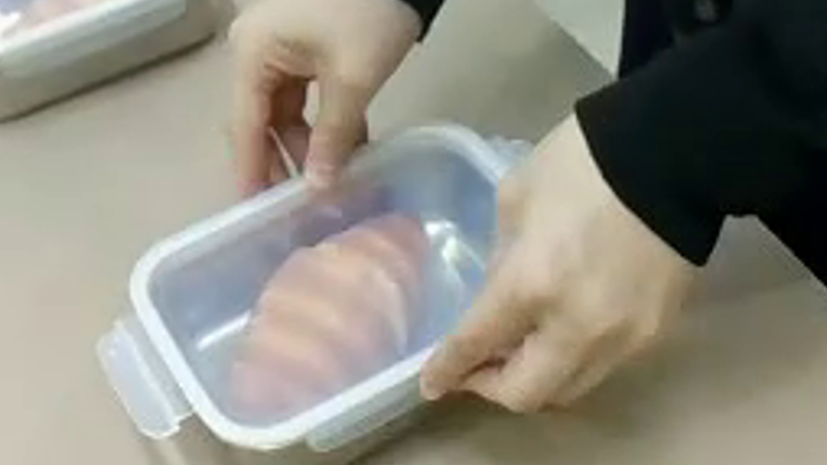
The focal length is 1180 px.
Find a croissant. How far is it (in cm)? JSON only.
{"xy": [340, 310], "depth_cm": 54.1}
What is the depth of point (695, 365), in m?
0.56
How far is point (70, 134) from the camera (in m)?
0.71
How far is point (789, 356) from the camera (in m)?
0.55
